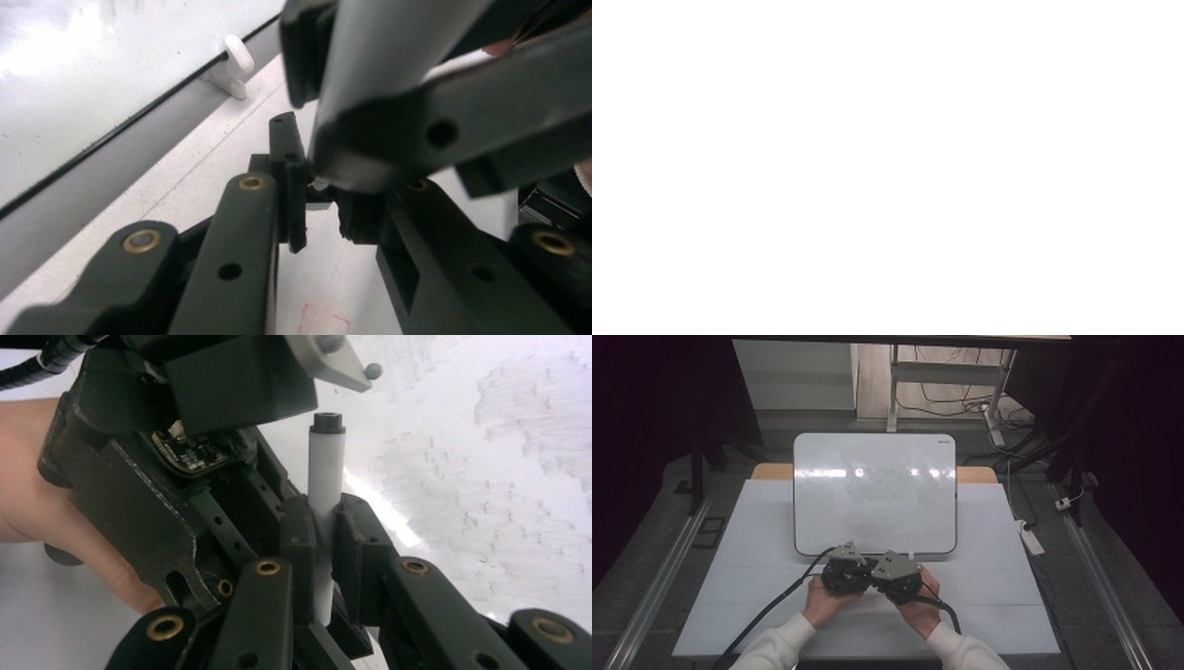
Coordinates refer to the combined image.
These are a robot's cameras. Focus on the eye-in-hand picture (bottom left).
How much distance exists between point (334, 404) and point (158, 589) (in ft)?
0.741

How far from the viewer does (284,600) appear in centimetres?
7.2

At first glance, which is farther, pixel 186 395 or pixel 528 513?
pixel 528 513

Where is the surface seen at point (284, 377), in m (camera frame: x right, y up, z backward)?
(-0.002, 0.027, -0.067)

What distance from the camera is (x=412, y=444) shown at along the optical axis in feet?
0.738

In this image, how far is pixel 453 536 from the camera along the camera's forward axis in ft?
0.643

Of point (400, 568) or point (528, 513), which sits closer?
point (400, 568)

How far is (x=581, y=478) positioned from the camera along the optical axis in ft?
0.600

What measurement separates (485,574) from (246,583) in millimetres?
168

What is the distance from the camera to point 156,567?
6.8 centimetres

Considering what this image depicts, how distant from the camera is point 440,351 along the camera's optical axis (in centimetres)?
24.2

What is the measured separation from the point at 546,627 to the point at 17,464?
5.11 inches

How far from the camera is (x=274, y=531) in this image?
0.099 m

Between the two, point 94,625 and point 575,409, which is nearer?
point 94,625

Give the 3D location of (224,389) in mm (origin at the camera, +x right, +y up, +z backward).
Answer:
(-14, 23, -61)

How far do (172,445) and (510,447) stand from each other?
0.218 meters

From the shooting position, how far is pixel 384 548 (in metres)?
0.088

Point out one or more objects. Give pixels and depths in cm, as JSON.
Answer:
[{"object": "white marker", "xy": [326, 495], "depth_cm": 11.1}, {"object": "whiteboard", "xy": [489, 440], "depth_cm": 20.8}]
